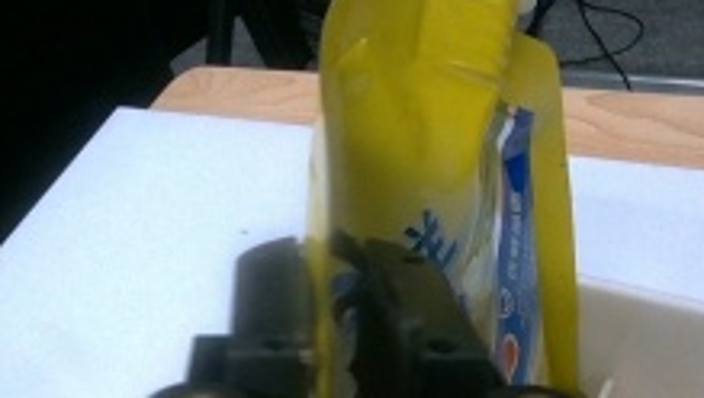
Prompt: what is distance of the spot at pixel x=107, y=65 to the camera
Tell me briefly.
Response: The spot at pixel x=107, y=65 sits 133.2 cm from the camera.

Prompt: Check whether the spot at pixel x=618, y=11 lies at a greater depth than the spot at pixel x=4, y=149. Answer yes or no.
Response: yes

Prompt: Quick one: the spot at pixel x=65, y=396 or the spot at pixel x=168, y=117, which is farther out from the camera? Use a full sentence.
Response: Between the spot at pixel x=65, y=396 and the spot at pixel x=168, y=117, the one that lies farther from the camera is the spot at pixel x=168, y=117.

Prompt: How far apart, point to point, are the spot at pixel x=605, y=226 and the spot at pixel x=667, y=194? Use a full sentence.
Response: The distance separating the spot at pixel x=605, y=226 and the spot at pixel x=667, y=194 is roughly 2.9 cm.

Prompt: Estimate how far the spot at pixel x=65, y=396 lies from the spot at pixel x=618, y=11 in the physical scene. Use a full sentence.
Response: The vector from the spot at pixel x=618, y=11 to the spot at pixel x=65, y=396 has a length of 139.8 cm.

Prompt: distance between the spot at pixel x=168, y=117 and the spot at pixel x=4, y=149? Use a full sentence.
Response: The vector from the spot at pixel x=168, y=117 to the spot at pixel x=4, y=149 has a length of 79.5 cm.

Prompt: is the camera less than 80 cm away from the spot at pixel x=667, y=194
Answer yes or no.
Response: yes

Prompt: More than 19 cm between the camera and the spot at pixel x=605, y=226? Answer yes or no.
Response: yes

